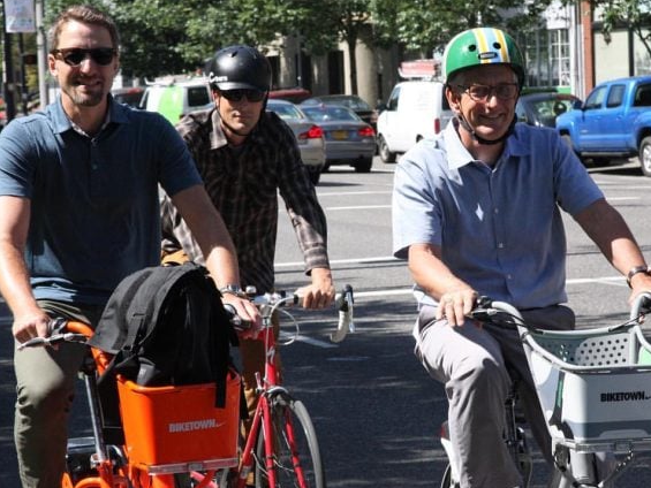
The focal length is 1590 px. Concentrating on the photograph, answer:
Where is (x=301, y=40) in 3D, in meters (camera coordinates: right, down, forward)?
(-0.82, -6.89, 53.94)

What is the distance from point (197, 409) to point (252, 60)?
1969 millimetres

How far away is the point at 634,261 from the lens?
443cm

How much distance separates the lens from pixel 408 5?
39.1 m

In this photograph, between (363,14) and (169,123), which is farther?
(363,14)

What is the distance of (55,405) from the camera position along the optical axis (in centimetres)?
451

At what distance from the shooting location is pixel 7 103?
186 feet

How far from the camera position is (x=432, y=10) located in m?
37.9

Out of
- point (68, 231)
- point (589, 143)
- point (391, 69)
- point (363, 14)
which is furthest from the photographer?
point (391, 69)

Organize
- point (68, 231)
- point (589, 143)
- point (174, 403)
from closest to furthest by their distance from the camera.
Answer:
point (174, 403)
point (68, 231)
point (589, 143)

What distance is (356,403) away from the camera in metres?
8.50

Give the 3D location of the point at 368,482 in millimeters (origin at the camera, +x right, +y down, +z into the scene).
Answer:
(180, 1008, 6703)

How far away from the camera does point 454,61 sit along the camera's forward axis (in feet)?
14.7

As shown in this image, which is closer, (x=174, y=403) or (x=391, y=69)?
(x=174, y=403)

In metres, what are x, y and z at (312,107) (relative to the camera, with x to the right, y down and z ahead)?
(-0.26, -2.84, 33.08)

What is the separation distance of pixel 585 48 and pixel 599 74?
37.4 inches

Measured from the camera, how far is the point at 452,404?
14.0 feet

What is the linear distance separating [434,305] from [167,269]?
35.3 inches

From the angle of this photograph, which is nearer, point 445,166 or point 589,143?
point 445,166

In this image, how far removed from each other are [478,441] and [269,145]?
6.21 feet

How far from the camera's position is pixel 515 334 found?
14.7 feet

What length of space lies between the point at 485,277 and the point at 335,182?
79.6 feet

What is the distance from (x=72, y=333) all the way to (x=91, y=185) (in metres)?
0.50
